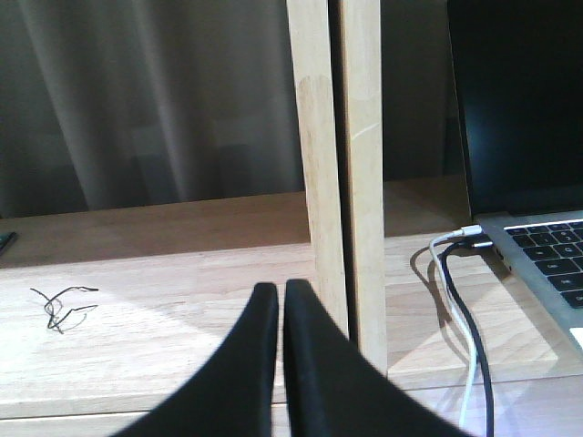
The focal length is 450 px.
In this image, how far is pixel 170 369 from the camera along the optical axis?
33.3 cm

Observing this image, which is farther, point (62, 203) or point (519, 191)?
point (62, 203)

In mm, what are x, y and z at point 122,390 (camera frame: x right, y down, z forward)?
(-111, 134, 321)

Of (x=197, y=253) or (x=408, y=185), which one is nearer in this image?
(x=197, y=253)

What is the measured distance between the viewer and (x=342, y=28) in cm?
21.2

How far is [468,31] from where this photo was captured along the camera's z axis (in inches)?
17.38

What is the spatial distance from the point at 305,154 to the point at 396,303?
7.38 inches

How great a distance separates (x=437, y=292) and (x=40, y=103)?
1.839ft

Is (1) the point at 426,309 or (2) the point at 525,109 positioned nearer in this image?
(1) the point at 426,309

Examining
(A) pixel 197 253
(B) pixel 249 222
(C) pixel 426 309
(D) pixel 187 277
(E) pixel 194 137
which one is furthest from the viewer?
(E) pixel 194 137

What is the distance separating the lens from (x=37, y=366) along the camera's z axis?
0.351 meters

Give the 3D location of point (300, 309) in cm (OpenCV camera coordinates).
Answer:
(0.4, 2.4, 9.9)

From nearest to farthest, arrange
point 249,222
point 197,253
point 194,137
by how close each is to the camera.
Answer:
point 197,253, point 249,222, point 194,137

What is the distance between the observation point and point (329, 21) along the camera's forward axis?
21.5 cm

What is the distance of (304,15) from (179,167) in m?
0.484

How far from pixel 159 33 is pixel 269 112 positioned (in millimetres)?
173

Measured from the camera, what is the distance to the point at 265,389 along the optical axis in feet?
0.237

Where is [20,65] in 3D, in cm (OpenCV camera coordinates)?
(-34.4, -17.9, 60.4)

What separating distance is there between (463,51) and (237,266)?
30.4cm

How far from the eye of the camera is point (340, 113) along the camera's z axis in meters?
0.238

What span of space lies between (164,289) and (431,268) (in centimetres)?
24.4

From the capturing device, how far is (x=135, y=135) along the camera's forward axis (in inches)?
25.22

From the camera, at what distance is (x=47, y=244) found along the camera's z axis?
0.537m
